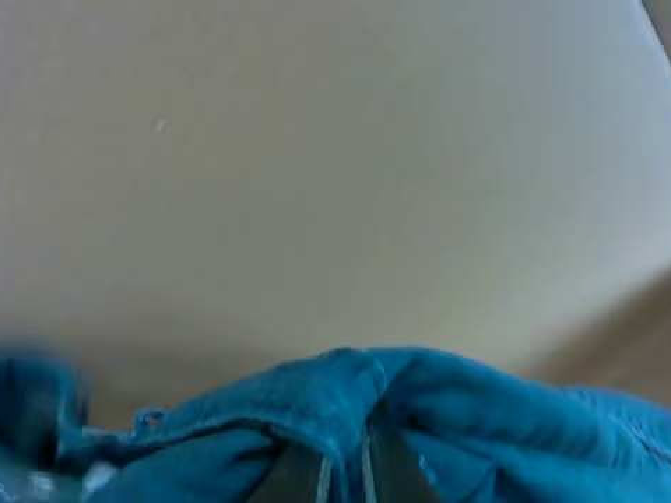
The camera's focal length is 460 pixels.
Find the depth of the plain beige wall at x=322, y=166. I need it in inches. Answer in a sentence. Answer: Along the camera's viewing axis, the plain beige wall at x=322, y=166 is 12.1in out.
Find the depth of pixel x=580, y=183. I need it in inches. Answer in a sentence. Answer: Along the camera's viewing axis, pixel x=580, y=183 is 17.4in out.
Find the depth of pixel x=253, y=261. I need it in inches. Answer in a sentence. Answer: Along the camera's viewing axis, pixel x=253, y=261 is 13.2in out.
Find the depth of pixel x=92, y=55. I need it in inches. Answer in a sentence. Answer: Along the camera's viewing axis, pixel x=92, y=55 is 8.5in out.
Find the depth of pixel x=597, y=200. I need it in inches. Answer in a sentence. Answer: Along the camera's viewing axis, pixel x=597, y=200 is 18.5in out.
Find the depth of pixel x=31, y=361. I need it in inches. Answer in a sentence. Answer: Along the camera's viewing axis, pixel x=31, y=361 is 12.3in out.
